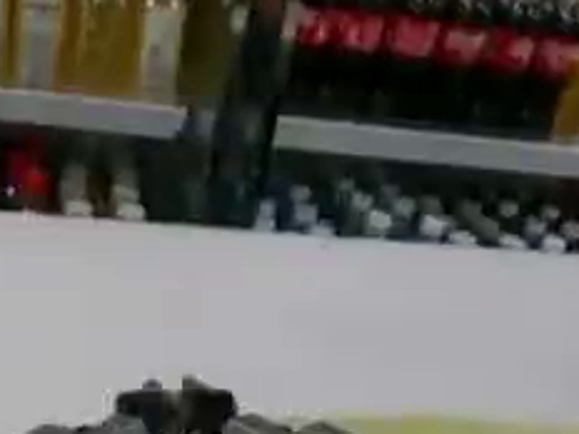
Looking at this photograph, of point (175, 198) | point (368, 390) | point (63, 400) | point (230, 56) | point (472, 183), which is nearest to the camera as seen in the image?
point (63, 400)

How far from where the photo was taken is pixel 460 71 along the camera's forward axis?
44.81 inches

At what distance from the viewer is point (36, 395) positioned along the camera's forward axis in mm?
336

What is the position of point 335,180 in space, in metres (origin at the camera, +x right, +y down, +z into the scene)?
(0.062, -0.055, 1.272)

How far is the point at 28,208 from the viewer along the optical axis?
3.265 feet

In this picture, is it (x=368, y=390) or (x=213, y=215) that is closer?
(x=368, y=390)

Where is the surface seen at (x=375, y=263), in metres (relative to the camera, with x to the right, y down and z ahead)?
(0.052, 0.029, 0.549)

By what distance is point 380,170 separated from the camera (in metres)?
1.346

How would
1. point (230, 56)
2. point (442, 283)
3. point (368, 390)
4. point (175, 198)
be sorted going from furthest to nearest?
1. point (175, 198)
2. point (230, 56)
3. point (442, 283)
4. point (368, 390)

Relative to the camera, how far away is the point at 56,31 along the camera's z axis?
36.86 inches

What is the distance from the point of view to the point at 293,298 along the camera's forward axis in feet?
1.555

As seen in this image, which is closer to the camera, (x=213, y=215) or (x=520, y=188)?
(x=213, y=215)

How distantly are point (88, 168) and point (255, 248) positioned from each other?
690 mm

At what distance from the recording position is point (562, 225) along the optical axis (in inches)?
53.55

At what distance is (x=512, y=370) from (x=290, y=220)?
0.742m

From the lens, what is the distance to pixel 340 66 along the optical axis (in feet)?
3.564

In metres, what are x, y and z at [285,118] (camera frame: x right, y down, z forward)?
(-0.009, -0.123, 1.045)

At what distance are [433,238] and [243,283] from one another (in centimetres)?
73.8

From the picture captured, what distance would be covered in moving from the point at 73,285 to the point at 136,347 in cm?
6.2

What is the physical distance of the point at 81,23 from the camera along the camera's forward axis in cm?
95.5

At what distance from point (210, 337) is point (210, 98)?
0.576 metres

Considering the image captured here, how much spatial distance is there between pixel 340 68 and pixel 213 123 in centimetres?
22.2
